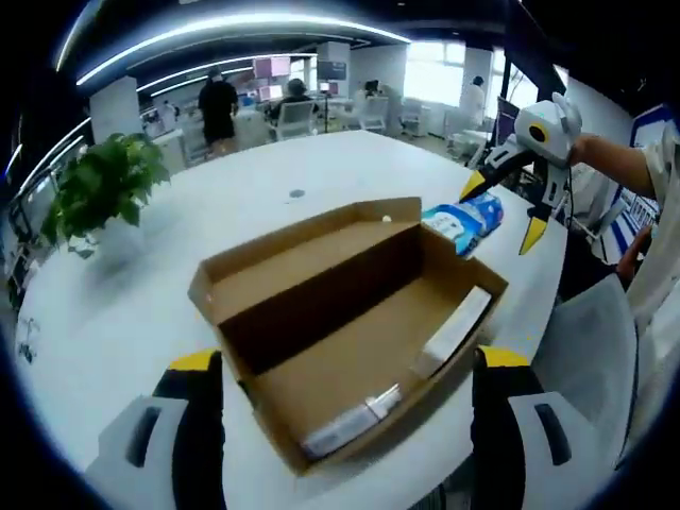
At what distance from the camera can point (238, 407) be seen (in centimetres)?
18.7

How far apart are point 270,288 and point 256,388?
108 mm

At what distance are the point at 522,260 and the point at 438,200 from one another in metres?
0.269

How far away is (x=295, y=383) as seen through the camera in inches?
8.55

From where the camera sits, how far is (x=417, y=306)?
0.998 feet

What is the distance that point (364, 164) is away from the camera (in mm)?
723

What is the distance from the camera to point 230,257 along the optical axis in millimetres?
310

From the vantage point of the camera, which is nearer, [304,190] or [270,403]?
[270,403]

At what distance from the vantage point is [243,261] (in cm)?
32.3

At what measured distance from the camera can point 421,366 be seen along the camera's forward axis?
21.1 centimetres

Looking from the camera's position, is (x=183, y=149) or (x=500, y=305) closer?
(x=500, y=305)

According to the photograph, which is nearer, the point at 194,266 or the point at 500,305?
the point at 500,305

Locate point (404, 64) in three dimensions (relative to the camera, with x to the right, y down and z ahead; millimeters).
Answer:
(1375, -4641, 3940)

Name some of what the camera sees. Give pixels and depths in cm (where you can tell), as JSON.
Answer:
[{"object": "potted plant", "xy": [101, 186]}, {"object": "shoe box", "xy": [351, 329], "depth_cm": 27.4}, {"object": "wide white table", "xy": [159, 308], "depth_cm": 26.9}]

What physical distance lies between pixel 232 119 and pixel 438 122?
13.942 feet

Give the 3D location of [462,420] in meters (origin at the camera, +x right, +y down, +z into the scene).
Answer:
(0.131, 0.192, 0.179)

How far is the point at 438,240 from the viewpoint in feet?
0.961

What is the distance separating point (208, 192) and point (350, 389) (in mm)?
643
